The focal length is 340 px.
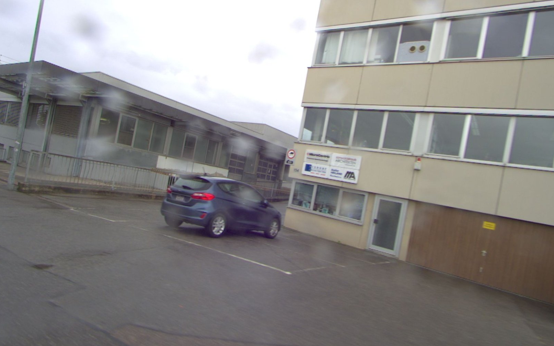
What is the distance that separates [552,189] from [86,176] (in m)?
21.1

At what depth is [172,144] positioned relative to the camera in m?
24.4

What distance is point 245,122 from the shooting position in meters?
34.6

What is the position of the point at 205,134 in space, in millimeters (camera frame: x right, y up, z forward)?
(-5712, 2948, 26686)

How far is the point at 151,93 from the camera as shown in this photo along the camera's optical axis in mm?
22139

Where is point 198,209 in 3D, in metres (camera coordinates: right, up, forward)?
(-1.80, -0.81, 7.71)

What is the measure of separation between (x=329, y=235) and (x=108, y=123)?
14937 millimetres

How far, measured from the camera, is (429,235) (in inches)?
465

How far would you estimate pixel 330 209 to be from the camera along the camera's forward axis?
1488 cm

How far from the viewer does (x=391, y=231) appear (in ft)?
40.8

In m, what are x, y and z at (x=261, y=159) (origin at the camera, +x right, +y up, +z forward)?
(-1.57, 1.30, 34.13)

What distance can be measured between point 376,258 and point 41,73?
15.3 meters

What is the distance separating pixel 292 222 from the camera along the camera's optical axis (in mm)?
14719

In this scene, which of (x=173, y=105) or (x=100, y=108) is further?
(x=173, y=105)

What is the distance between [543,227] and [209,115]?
21.9 metres

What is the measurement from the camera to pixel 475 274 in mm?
10968

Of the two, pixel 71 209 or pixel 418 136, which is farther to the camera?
pixel 418 136

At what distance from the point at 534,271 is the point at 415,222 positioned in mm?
3438

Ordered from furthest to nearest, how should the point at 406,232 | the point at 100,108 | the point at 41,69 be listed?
the point at 100,108, the point at 41,69, the point at 406,232

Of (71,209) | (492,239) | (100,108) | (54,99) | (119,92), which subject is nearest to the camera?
(71,209)

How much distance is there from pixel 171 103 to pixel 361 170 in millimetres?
15606

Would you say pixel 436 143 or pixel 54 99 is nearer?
pixel 436 143

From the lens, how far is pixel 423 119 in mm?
12340
